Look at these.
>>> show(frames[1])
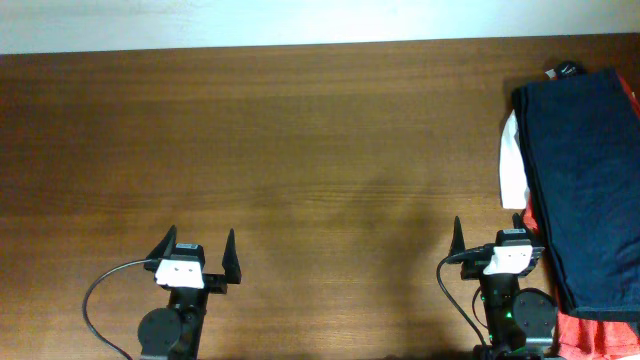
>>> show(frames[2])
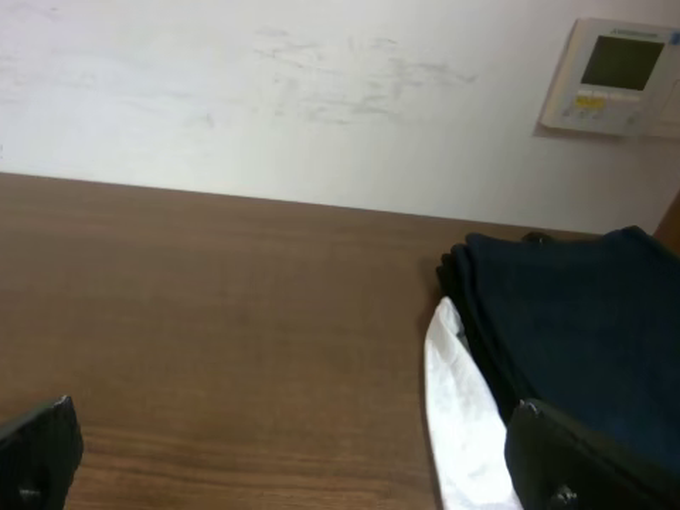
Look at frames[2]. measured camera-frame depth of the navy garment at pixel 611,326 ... 42.0 cm
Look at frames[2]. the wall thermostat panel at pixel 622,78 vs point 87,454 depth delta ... 32.3 cm
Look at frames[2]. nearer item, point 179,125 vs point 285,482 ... Point 285,482
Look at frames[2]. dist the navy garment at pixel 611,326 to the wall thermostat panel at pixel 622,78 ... 33.1 cm
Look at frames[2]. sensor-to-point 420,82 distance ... 56.7 cm
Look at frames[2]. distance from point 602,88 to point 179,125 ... 51.9 cm
